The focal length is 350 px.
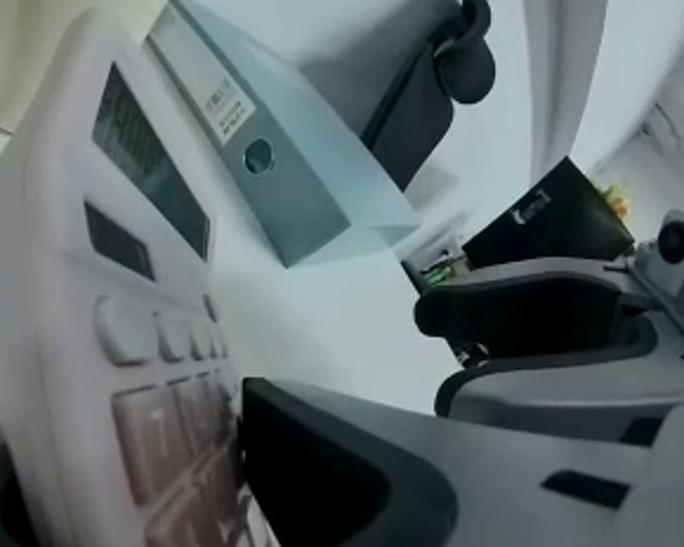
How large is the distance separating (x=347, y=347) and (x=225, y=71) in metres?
0.23

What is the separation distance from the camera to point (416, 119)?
0.81 m

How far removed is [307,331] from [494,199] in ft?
8.40

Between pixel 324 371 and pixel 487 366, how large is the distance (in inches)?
4.67

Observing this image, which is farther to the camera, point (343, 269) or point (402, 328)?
point (402, 328)

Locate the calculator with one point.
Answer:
(119,295)

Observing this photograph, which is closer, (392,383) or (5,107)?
(5,107)

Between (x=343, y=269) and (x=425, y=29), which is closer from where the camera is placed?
(x=343, y=269)

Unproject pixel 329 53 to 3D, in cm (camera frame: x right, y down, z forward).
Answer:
(0.2, -40.5, 60.8)

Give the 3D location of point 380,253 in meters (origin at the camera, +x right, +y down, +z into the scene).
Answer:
(0.046, -0.023, 0.445)

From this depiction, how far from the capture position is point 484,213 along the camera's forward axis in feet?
8.85

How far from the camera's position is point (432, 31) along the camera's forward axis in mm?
720

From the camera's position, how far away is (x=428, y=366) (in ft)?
1.24

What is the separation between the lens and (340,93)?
73.0 cm

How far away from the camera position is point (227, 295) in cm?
18.7

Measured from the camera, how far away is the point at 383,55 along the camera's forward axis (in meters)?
0.70

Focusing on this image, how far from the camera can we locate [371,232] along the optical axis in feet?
0.97

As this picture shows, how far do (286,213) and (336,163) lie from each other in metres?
0.07
